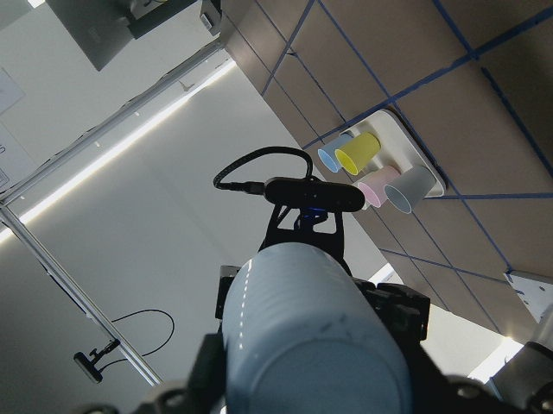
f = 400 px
Point [295, 305] — depth? Round it.
=> 13 cm
Point [184, 225] — depth? Round it.
=> 247 cm
Point [322, 378] — depth? Round it.
=> 12 cm
